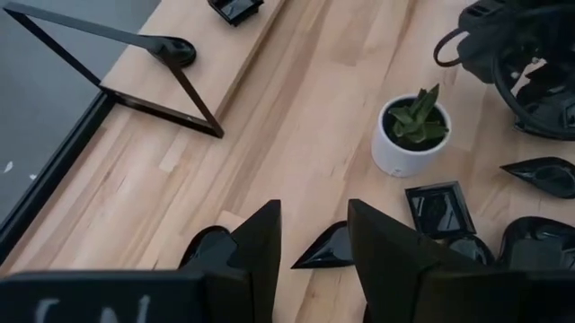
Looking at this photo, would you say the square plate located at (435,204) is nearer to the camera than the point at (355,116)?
Yep.
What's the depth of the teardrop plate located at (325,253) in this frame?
~0.326m.
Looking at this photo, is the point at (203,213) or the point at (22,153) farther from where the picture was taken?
The point at (22,153).
